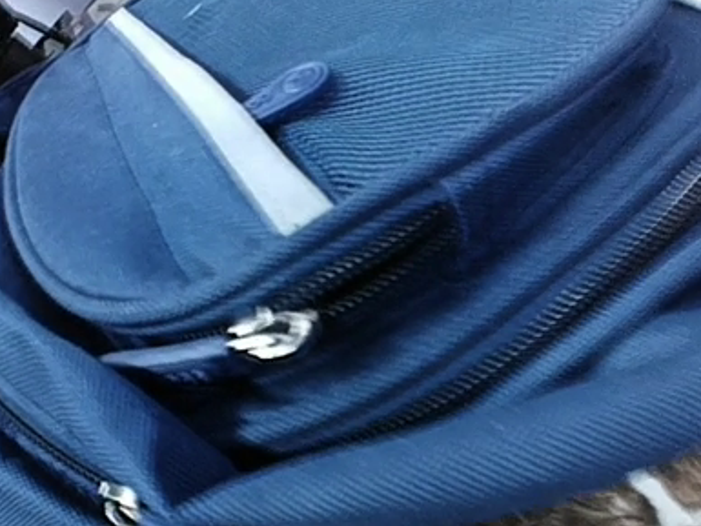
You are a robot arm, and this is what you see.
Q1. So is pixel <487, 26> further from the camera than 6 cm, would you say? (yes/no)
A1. yes

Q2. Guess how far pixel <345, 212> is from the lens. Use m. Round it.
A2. 0.10

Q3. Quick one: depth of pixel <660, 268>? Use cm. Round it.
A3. 10

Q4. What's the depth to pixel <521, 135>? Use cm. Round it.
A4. 10

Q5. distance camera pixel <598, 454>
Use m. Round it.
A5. 0.08

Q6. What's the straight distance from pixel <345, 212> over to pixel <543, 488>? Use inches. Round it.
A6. 2

